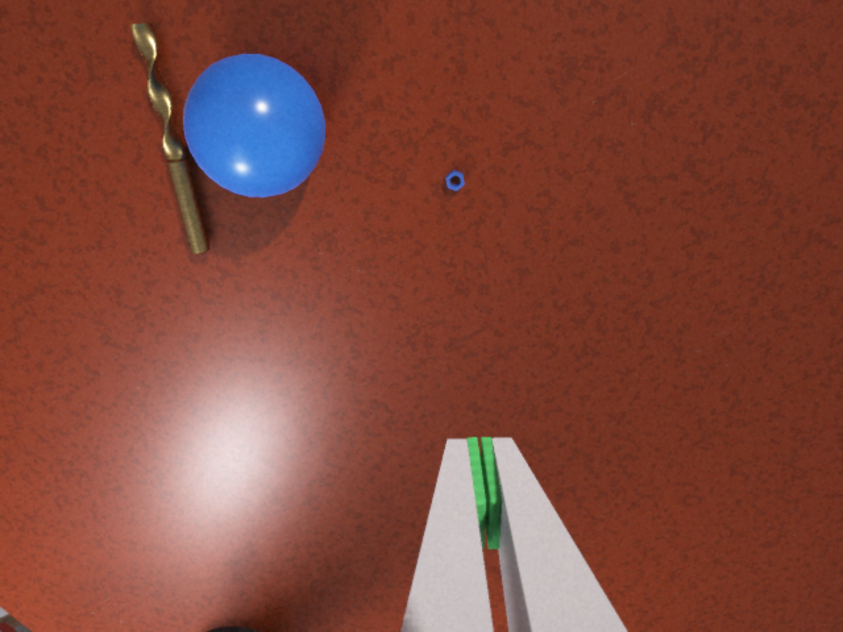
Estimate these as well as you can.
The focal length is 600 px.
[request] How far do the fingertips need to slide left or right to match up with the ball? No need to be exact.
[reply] 82mm to the left
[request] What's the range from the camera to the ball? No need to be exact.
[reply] 262mm
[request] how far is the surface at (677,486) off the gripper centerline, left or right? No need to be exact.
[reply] 179mm to the right
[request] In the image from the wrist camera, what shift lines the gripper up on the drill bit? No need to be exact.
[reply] 142mm to the left / 4mm up
